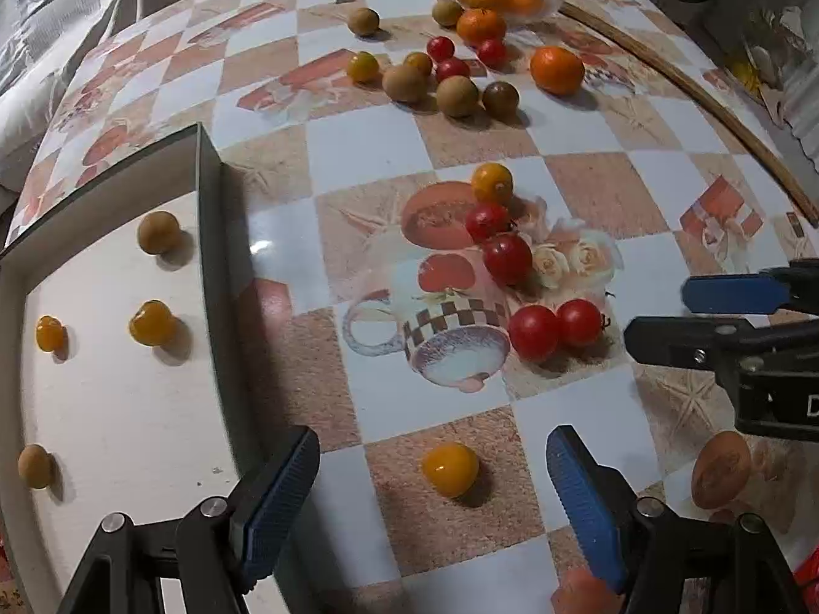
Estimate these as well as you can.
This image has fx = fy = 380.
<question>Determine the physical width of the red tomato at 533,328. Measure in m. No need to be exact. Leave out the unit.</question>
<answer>0.02</answer>
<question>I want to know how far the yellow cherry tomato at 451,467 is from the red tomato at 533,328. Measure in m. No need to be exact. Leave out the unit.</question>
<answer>0.06</answer>
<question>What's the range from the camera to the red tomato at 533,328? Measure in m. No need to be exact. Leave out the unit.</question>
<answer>0.15</answer>
